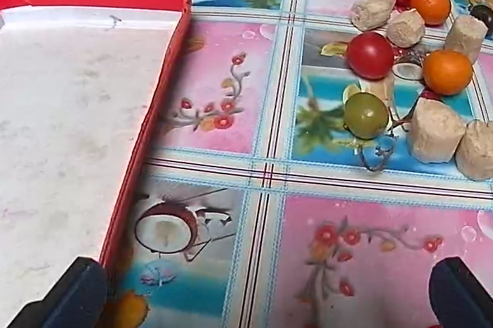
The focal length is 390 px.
I'm about to grab the green fruit at (365, 115). How wide is it?
I'd put it at 2.7 cm.
Distance between the orange at (446, 69) and the red-rimmed white tray at (6, 172) please
Around 28.5 cm.
